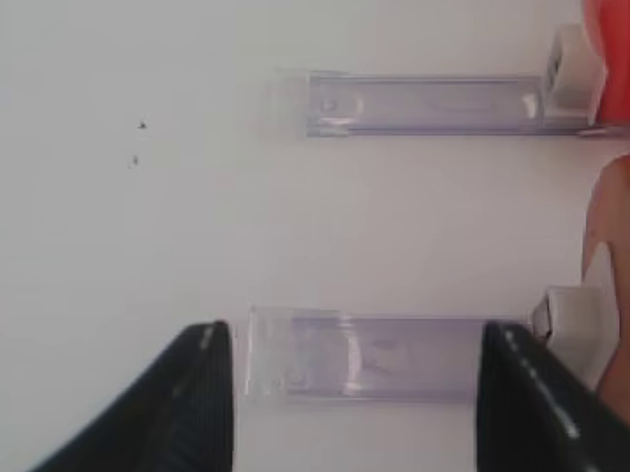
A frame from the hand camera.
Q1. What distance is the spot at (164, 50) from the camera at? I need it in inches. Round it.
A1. 17

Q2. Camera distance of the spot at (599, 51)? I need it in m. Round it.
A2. 0.34

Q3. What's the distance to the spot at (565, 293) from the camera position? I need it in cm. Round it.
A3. 30

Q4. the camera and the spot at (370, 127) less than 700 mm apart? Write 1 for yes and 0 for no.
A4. 1

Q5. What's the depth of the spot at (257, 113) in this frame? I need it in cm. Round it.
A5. 40

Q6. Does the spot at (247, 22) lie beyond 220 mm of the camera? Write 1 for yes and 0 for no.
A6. 1

